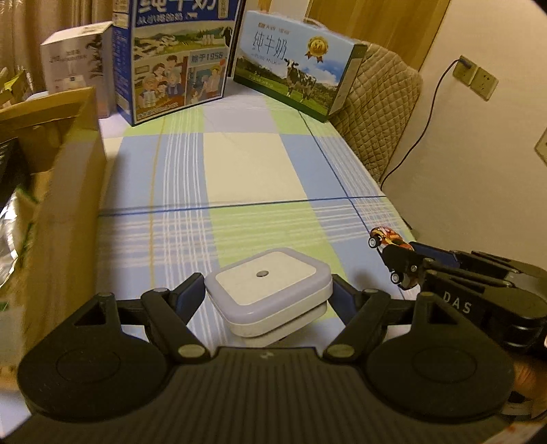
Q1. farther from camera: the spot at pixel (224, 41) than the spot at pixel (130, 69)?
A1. yes

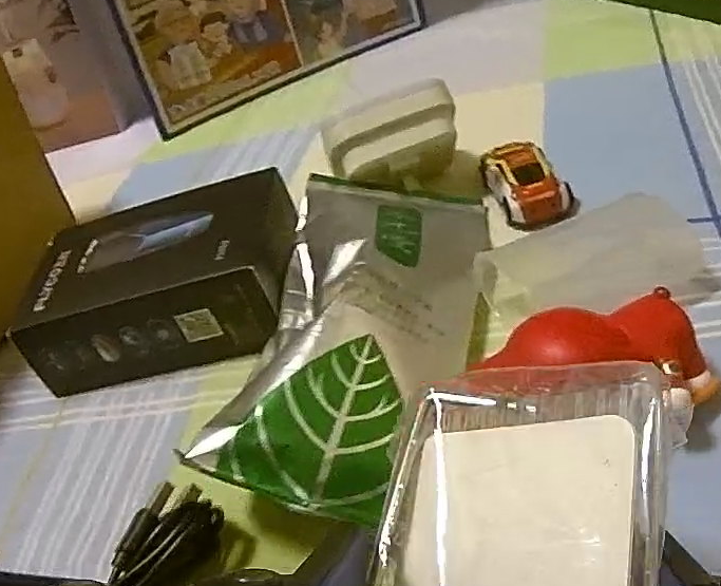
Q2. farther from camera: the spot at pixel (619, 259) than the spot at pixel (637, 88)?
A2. no

